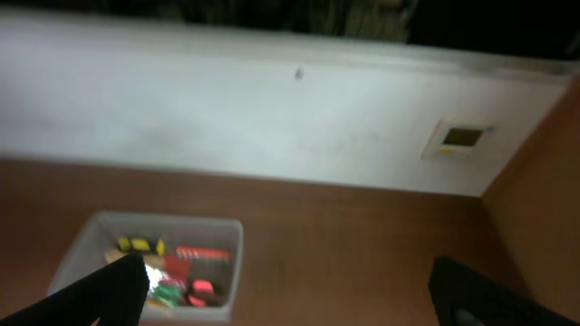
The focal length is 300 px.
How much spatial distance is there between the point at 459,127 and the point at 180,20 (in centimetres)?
68.3

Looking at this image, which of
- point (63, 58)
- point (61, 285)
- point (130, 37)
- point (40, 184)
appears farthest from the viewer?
point (40, 184)

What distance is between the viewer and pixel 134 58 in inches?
24.98

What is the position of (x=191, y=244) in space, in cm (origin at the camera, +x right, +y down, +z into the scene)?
(-22.7, 19.5, 69.6)

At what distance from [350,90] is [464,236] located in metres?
0.497

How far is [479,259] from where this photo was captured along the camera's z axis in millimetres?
722

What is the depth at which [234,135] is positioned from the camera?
0.767 metres

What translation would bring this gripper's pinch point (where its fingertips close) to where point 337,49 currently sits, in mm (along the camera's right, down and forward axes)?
(102, -264, 502)

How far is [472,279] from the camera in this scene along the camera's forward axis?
0.075 m

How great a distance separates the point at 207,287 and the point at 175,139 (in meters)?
0.390

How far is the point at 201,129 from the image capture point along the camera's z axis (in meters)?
0.761

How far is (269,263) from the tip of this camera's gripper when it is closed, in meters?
0.622

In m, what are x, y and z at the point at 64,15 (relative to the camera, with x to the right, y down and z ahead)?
(-0.462, -0.304, 0.605)

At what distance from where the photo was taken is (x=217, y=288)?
0.632 meters

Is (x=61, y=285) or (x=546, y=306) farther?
(x=546, y=306)

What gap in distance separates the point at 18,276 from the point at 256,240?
0.511 metres

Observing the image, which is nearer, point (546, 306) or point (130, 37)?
point (130, 37)

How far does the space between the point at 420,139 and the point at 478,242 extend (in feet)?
1.025

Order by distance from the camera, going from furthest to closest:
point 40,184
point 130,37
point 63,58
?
point 40,184, point 63,58, point 130,37

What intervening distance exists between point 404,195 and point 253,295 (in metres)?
0.515

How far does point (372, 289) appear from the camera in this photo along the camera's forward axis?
2.138 feet

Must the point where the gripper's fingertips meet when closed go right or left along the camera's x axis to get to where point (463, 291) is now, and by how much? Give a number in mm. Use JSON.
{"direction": "right", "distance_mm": 47}

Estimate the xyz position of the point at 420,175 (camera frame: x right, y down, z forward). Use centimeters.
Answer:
(37.5, 3.7, 82.3)

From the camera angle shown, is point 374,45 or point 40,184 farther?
point 40,184

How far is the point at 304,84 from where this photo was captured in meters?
0.655

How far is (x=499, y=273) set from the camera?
69.8 cm

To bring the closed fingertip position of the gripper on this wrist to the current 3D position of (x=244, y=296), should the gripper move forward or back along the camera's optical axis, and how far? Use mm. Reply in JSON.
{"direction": "forward", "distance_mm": 529}
